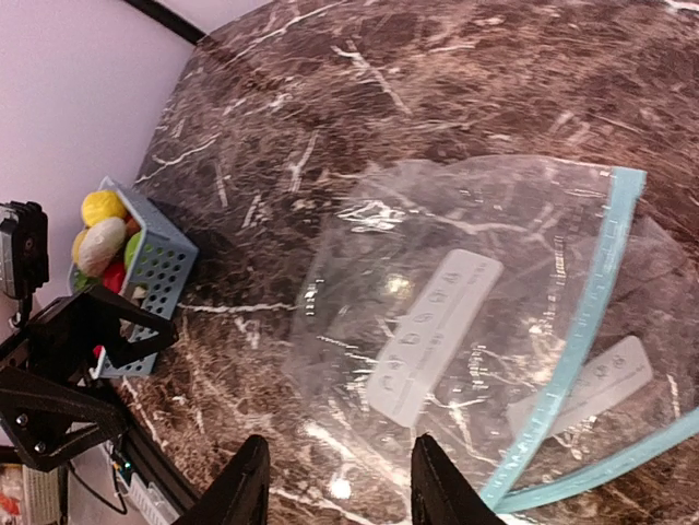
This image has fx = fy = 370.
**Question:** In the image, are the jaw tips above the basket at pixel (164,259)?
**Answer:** No

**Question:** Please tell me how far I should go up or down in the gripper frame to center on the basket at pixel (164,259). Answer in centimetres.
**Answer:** 8.1 down

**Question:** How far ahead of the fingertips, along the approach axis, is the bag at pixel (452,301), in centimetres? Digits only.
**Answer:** 10.9

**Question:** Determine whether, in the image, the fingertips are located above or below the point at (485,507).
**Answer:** Above

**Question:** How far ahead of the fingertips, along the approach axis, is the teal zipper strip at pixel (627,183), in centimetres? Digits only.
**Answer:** 8.2

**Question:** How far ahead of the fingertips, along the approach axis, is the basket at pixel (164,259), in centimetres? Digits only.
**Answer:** 29.9

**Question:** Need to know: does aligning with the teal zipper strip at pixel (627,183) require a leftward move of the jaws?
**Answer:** No

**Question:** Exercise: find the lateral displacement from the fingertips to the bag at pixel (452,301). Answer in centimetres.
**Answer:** 6.2 right

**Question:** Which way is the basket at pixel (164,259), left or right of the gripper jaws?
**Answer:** left

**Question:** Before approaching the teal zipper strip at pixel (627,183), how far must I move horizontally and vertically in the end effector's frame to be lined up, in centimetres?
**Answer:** 13.8 right, 6.1 up

